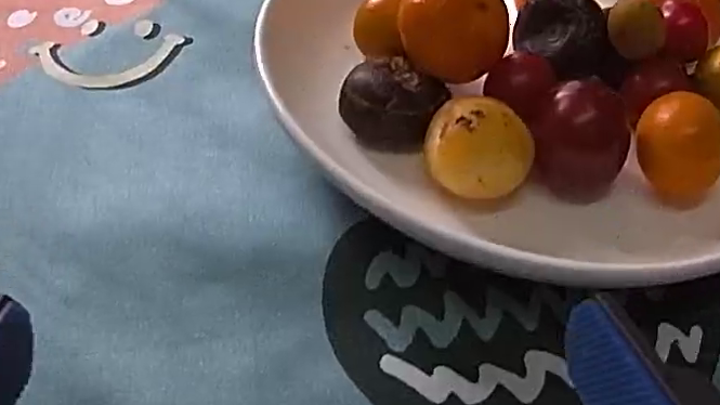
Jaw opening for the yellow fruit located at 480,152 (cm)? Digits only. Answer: 3.8
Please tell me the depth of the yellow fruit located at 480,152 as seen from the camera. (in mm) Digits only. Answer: 211
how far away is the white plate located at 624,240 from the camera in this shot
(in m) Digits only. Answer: 0.212
